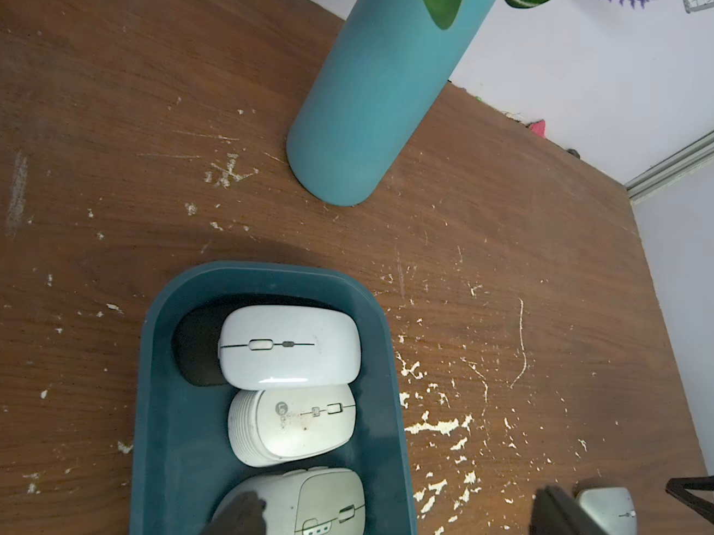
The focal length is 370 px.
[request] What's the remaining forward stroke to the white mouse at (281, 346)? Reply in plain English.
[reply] Looking down the gripper's axis, the fingertips are behind the white mouse at (281, 346) by 147 millimeters.
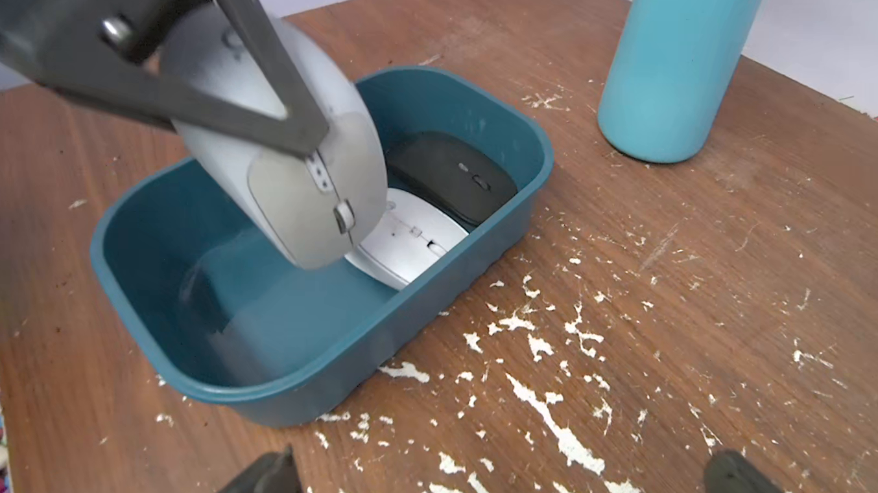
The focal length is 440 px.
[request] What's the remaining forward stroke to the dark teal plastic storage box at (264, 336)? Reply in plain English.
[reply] Looking down the gripper's axis, the fingertips are behind the dark teal plastic storage box at (264, 336) by 139 millimeters.
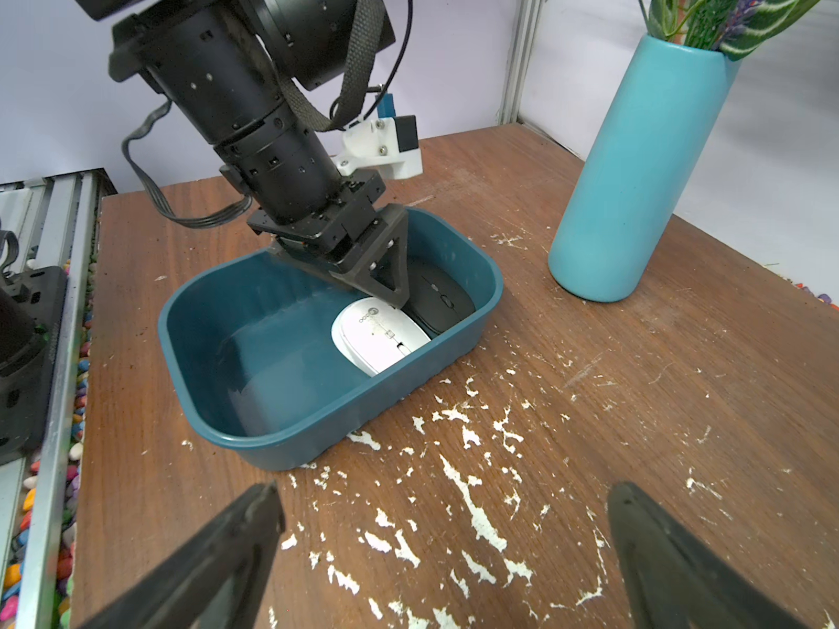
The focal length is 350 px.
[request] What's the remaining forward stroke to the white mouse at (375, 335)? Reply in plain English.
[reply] Looking down the gripper's axis, the fingertips are behind the white mouse at (375, 335) by 184 millimeters.
